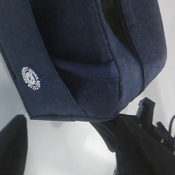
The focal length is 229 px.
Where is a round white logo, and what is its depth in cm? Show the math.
Location: (32, 78)
Edges: (22, 68), (39, 88)
Size in the image = sqrt((39 - 22)^2 + (88 - 68)^2) = 26 px
True size: about 3.1 cm
Depth = focal length * true size / size in the image = 229 * 3.1 / 26 = 27.3 cm
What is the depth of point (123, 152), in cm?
10.5
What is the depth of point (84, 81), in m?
0.214
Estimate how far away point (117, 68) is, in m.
0.184
